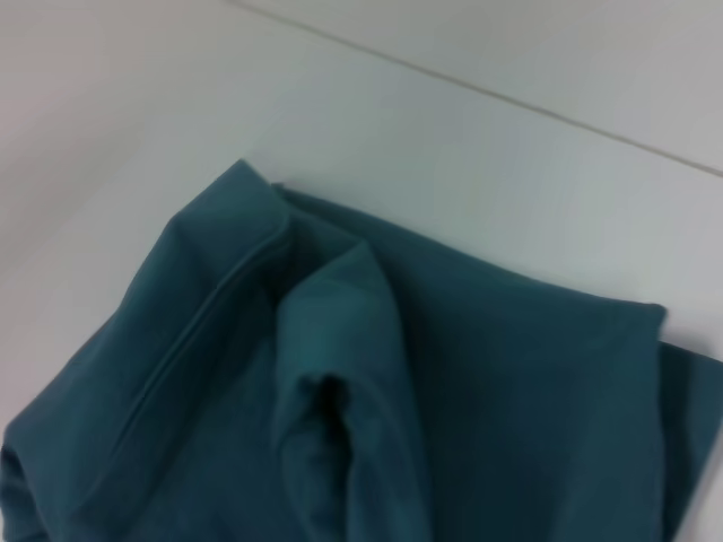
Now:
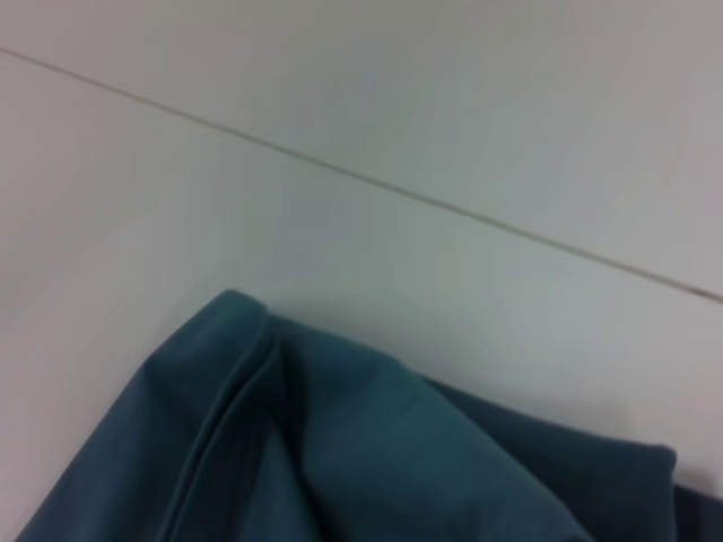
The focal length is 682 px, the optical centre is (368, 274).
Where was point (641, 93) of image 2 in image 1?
out of view
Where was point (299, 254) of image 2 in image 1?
[364, 142]
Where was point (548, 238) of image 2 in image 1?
[603, 133]
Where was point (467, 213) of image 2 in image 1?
[526, 108]
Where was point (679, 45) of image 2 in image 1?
out of view
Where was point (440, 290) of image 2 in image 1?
[492, 178]
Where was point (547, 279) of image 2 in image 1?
[596, 170]
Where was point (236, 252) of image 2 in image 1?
[307, 138]
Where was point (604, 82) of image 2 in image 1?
out of view
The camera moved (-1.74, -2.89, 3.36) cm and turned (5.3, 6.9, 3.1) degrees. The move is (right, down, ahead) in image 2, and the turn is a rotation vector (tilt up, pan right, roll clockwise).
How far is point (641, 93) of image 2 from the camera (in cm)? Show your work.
Match in image 1: out of view, so can't triangulate
Estimated depth ≈ 42.3 cm
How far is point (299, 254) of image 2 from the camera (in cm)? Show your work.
Match in image 1: (364, 142)
Lens distortion: small
Corrected for the turn = (364, 142) rotated by (-5.3, -6.9, -3.1) degrees = (277, 208)
Disparity in y = 208 - 254 = -46 px
Pixels from centre = 208 - 274 = -66 px
Depth = (focal length · move down - pixels from centre · move ahead) / disparity = (682 · (-2.89) - (-66) · 3.36) / (-46) = (-1970.98 - (-221.76)) / (-46) = -1749.22 / (-46) = 38.0 cm
